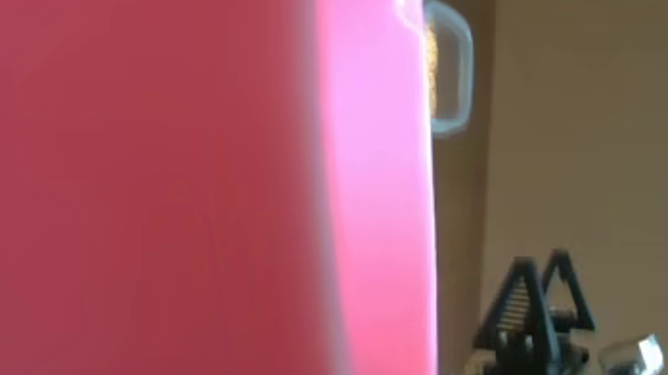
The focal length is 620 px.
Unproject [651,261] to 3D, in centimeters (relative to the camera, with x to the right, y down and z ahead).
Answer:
(49.7, 11.6, 90.8)

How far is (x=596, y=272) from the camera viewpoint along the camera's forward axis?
0.951 metres

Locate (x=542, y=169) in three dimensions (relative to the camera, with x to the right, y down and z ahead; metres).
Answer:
(0.347, -0.030, 0.993)

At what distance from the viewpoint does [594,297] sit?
956mm

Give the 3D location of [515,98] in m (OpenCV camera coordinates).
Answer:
(0.306, -0.150, 1.012)

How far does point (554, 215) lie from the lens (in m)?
0.986

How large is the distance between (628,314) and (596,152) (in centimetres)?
26.6

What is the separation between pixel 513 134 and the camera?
1.016 metres

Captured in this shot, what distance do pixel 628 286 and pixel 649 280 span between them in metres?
0.034

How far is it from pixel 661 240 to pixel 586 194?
135 millimetres

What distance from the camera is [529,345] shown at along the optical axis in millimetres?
463

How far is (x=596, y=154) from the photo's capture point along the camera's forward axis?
945 mm

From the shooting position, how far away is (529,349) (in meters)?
0.464

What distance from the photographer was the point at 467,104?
2.165 feet

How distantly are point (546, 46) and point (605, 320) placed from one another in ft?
1.506

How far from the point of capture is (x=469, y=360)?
40.15 inches

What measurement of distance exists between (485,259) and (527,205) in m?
0.120
